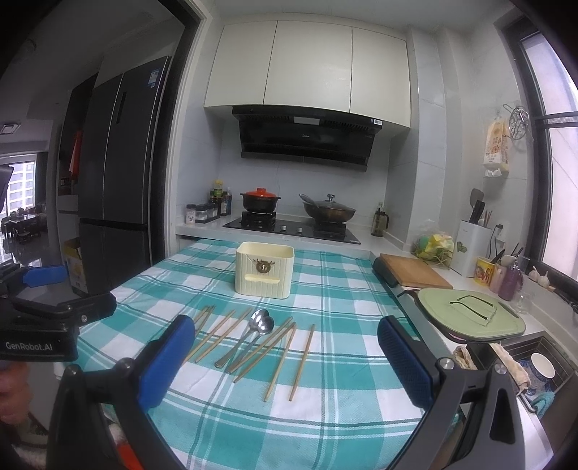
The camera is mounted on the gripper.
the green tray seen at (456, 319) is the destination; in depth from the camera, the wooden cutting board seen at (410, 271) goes closer
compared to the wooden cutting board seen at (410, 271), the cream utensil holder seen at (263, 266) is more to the left in this shot.
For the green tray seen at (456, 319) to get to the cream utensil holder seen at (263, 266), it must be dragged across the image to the left.
